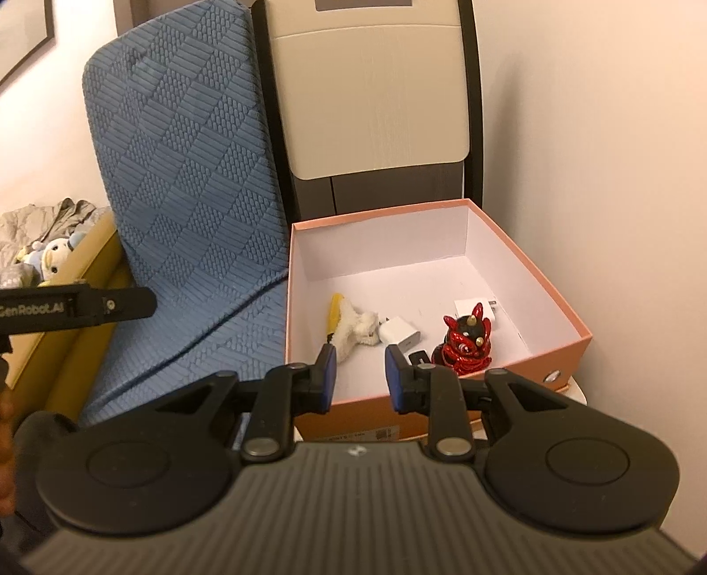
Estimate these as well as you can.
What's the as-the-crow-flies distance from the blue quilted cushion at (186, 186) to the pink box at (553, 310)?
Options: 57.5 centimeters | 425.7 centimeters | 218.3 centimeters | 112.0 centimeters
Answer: 57.5 centimeters
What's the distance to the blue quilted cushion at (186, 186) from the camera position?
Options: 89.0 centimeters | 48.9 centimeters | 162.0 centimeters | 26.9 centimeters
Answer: 48.9 centimeters
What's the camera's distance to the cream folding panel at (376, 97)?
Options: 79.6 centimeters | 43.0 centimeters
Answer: 43.0 centimeters
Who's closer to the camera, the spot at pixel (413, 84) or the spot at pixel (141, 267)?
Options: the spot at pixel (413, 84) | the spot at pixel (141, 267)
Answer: the spot at pixel (413, 84)
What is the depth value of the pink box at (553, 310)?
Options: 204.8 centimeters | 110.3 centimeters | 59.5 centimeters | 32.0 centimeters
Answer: 32.0 centimeters
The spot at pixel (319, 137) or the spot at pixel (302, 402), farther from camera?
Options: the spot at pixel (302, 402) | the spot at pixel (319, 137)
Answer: the spot at pixel (319, 137)
